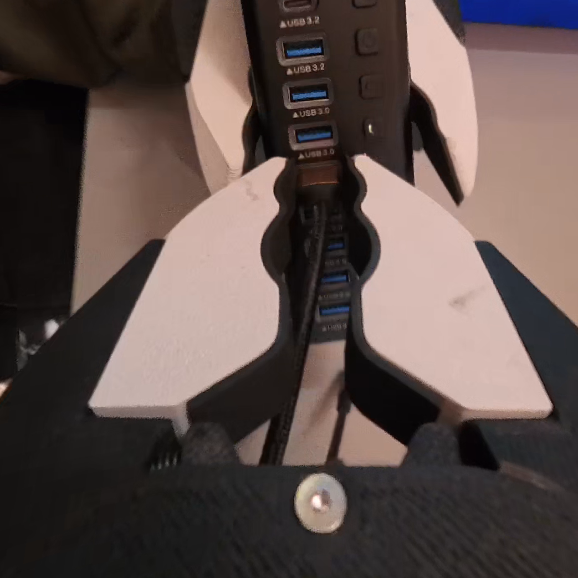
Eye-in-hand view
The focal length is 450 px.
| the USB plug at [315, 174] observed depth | 14cm |
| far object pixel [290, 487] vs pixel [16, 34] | Pixel [16, 34] |
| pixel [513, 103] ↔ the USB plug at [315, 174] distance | 26cm |
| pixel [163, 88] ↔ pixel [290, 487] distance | 29cm |
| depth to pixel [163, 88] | 29cm |
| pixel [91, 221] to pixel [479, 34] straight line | 32cm |
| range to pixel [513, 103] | 31cm |
